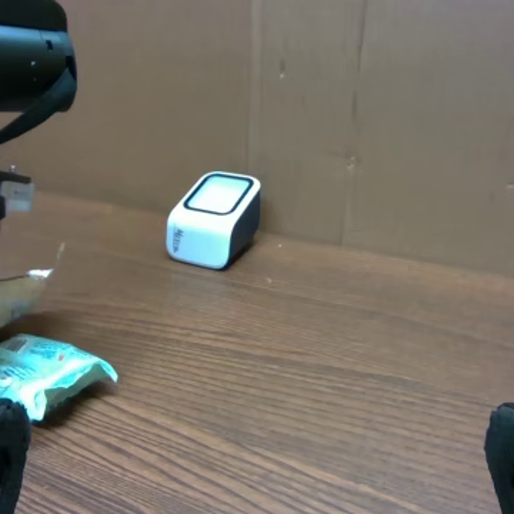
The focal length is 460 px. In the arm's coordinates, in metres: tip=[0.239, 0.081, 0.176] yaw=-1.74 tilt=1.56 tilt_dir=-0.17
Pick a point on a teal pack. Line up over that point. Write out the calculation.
Teal pack: at (32, 370)
Where the gripper would land: below the picture
Error right in the picture ≈ -0.171 m
Error up in the picture ≈ 0.203 m
Picture right, in the arm's axes = (cos(yaw), sin(yaw)) = (cos(-1.74), sin(-1.74)) = (-0.168, -0.986)
Picture up, in the arm's axes = (-sin(yaw), cos(yaw)) = (0.986, -0.168)
Move = error right × picture right + error up × picture up = -0.171 × (-0.168, -0.986) + 0.203 × (0.986, -0.168) = (0.229, 0.135) m
Target = tip + move = (0.239, 0.081) + (0.229, 0.135) = (0.468, 0.216) m
Distance to move = √(0.229² + 0.135²) = 0.266 m
Lined up before the move (within 0.02 m)? 0.266 ≥ 0.02, so no
